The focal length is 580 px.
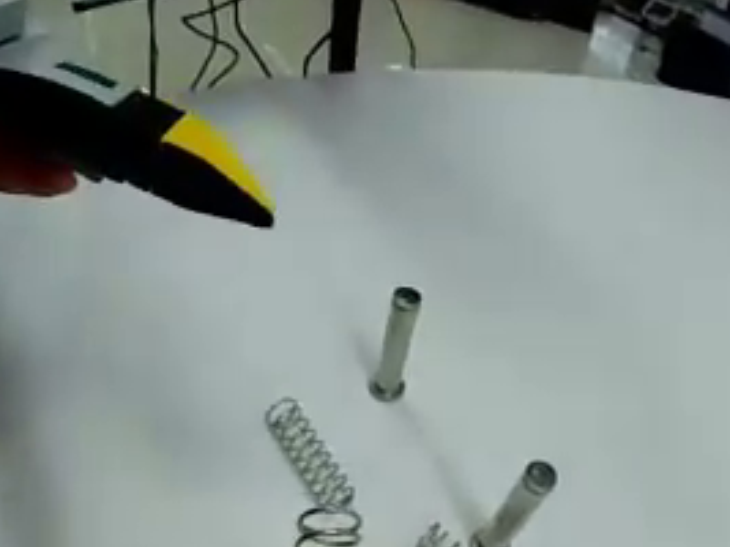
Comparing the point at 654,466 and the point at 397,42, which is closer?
the point at 654,466

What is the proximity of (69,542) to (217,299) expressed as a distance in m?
0.150

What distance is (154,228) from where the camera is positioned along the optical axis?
348 mm

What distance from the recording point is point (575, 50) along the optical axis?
3965mm

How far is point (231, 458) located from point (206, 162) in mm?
122

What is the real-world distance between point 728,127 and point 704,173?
29.5cm

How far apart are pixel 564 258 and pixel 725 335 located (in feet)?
0.416

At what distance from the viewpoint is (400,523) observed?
21.3cm

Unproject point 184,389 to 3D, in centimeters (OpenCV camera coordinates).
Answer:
(-8.3, 5.2, 25.3)

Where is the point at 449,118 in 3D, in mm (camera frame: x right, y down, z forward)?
(79, -146, 527)

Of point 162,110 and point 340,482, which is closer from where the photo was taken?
point 162,110

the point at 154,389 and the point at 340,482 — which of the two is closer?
the point at 340,482

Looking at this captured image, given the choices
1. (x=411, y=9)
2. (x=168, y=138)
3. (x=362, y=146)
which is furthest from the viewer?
(x=411, y=9)

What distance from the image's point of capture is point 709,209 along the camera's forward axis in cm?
49.2

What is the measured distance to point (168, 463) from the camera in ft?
0.725

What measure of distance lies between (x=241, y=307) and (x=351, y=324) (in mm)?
58

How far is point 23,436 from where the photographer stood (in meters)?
0.221

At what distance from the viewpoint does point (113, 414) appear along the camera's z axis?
23.7cm

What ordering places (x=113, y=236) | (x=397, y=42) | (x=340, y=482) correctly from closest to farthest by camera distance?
(x=340, y=482) → (x=113, y=236) → (x=397, y=42)

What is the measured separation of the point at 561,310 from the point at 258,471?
0.202 metres

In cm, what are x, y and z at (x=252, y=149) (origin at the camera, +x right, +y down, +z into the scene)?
(-8.3, -9.9, 43.8)

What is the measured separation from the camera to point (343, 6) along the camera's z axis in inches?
26.56

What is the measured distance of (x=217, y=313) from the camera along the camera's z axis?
0.962 ft
